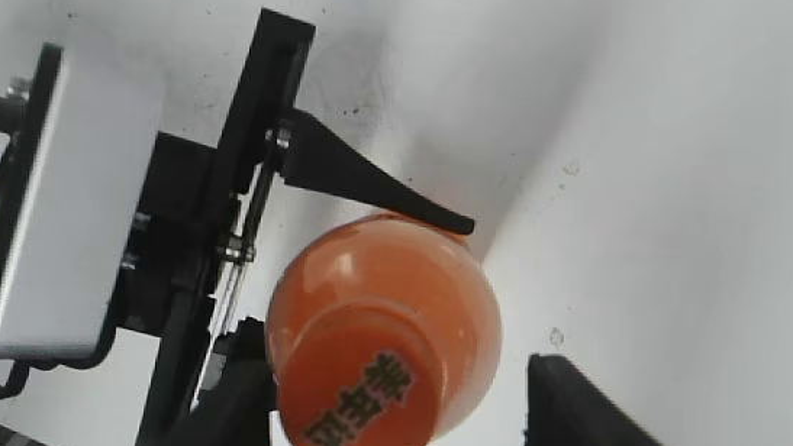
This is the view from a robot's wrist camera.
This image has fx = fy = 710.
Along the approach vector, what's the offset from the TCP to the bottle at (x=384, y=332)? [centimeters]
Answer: 1.0
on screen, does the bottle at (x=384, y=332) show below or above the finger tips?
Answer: above
